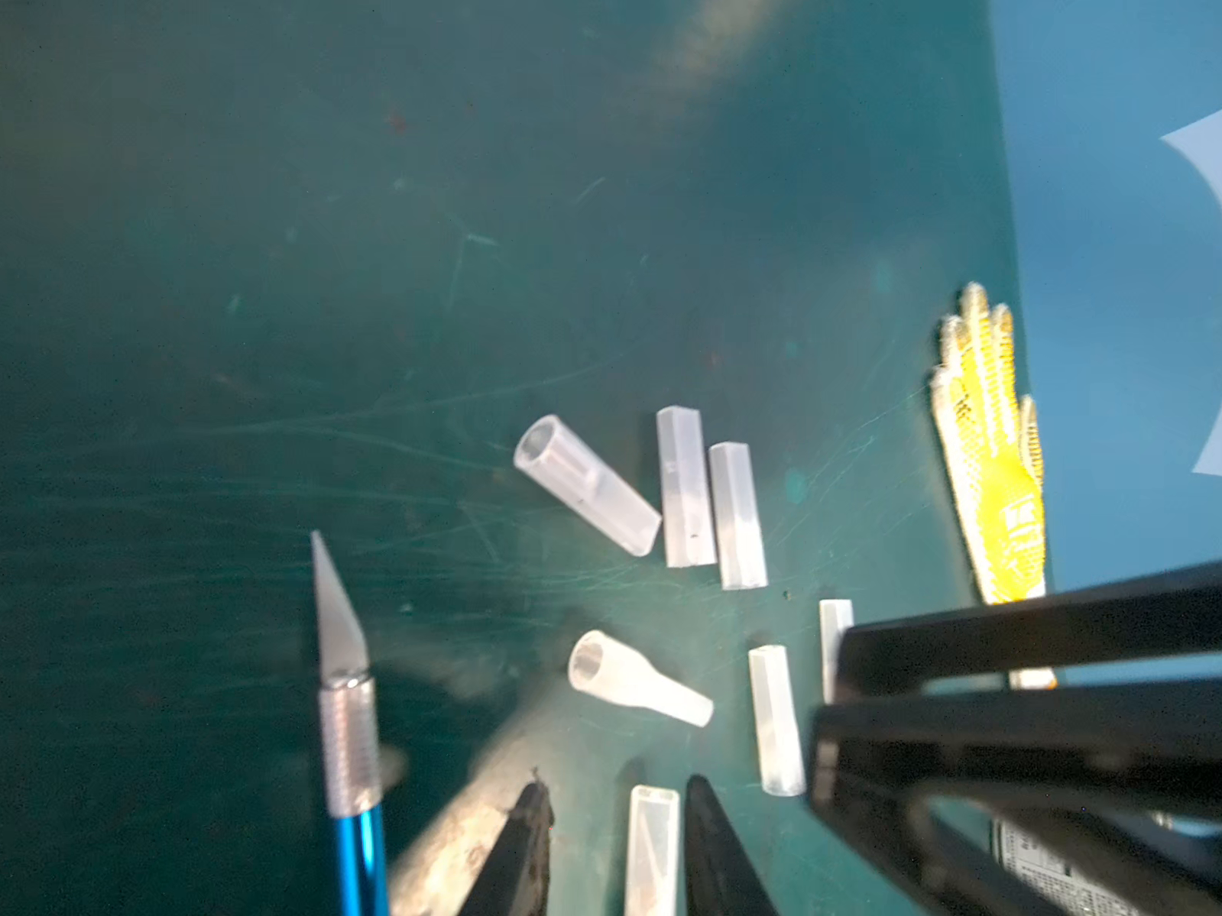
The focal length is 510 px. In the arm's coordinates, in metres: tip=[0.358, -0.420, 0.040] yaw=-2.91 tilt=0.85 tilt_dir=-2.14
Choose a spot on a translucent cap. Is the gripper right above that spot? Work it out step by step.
Translucent cap: at (653, 849)
Spot straight below the gripper: (557, 740)
Error right in the image ≈ 0.026 m
Error up in the image ≈ -0.030 m
Image right, in the arm's axes = (cos(yaw), sin(yaw)) = (cos(-2.91), sin(-2.91)) = (-0.973, -0.230)
Image up, in the arm's axes = (-sin(yaw), cos(yaw)) = (0.230, -0.973)
Move = error right · image right + error up · image up = 0.026 · (-0.973, -0.230) + (-0.030) · (0.230, -0.973) = (-0.032, 0.023) m
Goal = tip + move = (0.358, -0.420) + (-0.032, 0.023) = (0.326, -0.397) m
Distance to move = √((-0.032)² + 0.023²) = 0.039 m
Lined up (within 0.02 m)? 0.039 ≥ 0.02, so no
